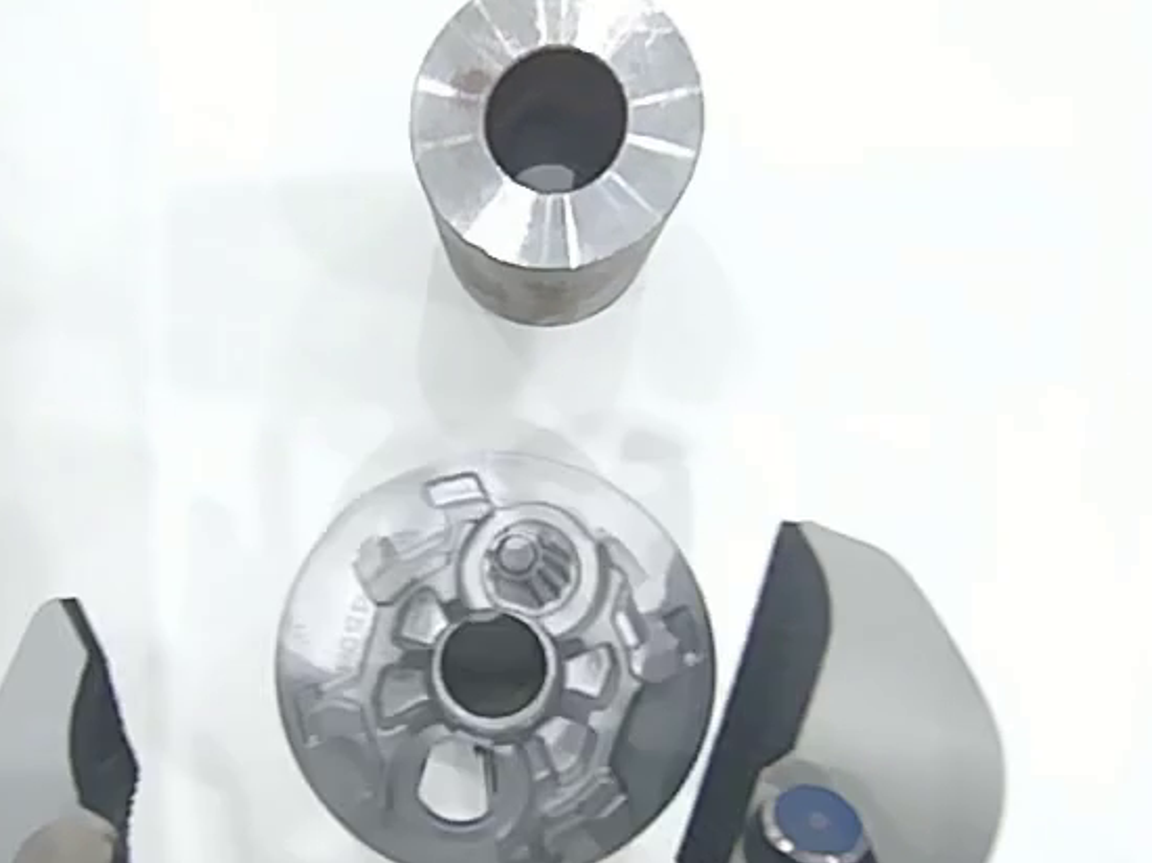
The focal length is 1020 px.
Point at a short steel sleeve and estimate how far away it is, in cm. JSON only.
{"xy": [562, 143], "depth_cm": 13.1}
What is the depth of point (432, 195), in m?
0.130
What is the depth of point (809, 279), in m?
0.176
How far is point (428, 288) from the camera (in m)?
0.182
